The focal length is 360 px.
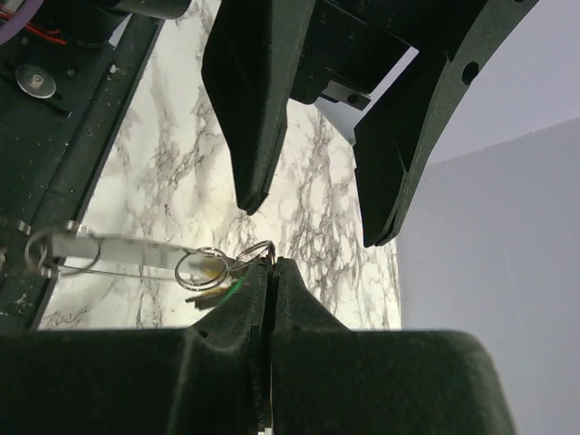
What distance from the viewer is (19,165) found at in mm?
288

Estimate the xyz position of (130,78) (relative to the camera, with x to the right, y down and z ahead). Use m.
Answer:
(-0.181, -0.157, 0.391)

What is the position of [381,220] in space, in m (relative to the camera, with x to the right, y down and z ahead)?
(0.038, 0.000, 0.150)

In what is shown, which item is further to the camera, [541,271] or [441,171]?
[441,171]

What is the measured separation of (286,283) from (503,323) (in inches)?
29.39

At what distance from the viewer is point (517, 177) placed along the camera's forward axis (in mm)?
798

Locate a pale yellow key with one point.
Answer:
(215, 270)

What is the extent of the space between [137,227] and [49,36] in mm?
191

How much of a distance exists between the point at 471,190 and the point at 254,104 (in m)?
0.855

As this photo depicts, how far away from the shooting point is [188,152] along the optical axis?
0.430 m

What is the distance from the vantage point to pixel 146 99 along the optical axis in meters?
0.400

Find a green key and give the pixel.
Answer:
(229, 292)

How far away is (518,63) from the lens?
66.6cm

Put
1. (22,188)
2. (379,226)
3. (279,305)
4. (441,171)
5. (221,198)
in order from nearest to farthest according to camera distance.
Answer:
(279,305)
(379,226)
(22,188)
(221,198)
(441,171)

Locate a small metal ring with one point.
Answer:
[258, 251]

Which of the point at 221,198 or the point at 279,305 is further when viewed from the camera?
the point at 221,198

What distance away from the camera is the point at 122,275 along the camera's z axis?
13.12 inches

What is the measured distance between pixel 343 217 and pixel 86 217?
48.8 cm

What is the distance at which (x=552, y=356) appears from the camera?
62.8 cm

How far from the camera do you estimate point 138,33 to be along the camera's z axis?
16.30 inches
